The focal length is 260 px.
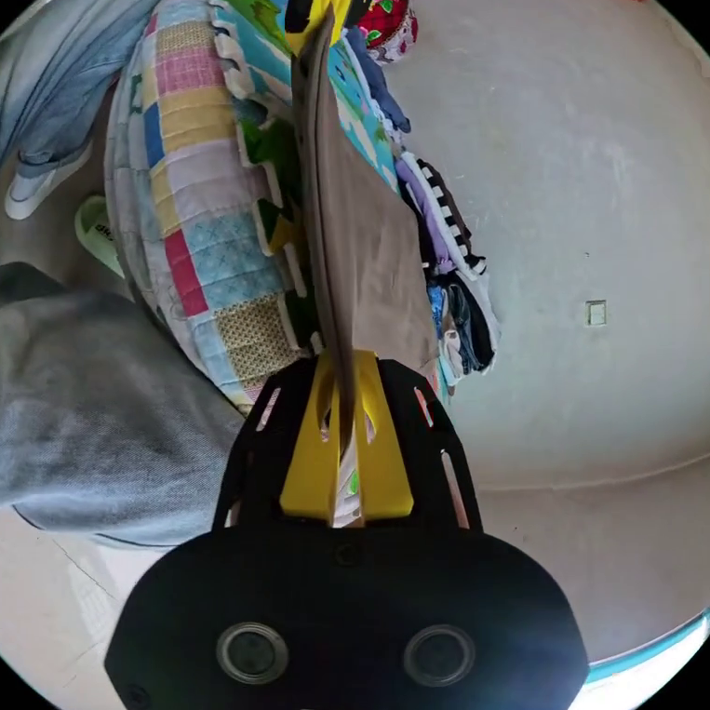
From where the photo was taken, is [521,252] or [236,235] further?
[521,252]

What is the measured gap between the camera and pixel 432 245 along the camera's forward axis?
1.016 meters

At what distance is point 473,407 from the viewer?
1.766 m

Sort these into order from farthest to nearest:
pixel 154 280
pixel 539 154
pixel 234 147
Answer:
pixel 539 154, pixel 154 280, pixel 234 147

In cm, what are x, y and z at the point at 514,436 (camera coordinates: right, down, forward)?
(121.6, 62.1, 174.6)

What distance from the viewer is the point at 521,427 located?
169.4 centimetres

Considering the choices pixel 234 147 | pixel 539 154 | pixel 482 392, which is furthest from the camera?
pixel 482 392

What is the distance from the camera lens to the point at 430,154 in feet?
3.966

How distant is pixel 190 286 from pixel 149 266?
96 mm

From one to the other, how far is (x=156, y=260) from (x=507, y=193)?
5.296 feet

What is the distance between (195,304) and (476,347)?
1.096 meters

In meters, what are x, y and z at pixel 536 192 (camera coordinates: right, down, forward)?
(1.014, -0.886, 1.083)

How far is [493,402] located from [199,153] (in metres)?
1.966

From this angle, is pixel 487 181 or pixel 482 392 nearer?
pixel 487 181

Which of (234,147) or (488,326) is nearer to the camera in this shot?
(234,147)

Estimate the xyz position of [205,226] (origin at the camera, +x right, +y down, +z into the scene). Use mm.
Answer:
(-171, -148, 251)

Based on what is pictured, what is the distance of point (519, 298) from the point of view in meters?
1.363

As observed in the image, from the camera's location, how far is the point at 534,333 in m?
1.409

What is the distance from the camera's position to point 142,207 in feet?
0.820

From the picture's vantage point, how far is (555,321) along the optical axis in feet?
4.344

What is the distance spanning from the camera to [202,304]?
281 mm

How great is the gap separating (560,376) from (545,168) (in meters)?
1.272

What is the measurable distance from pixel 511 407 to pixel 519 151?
1.624 metres
